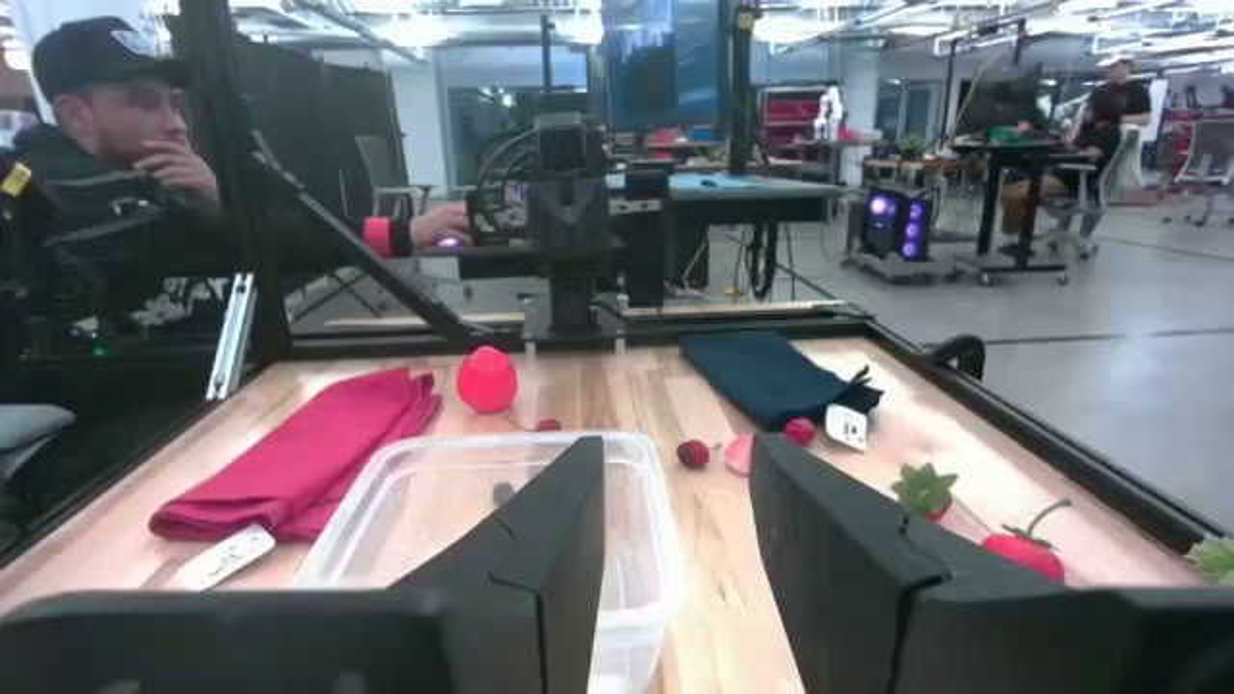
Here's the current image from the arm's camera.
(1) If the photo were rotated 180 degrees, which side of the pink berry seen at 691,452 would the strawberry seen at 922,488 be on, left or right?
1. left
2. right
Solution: 1.
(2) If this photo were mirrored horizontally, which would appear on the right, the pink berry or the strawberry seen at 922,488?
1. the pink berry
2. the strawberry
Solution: 1.
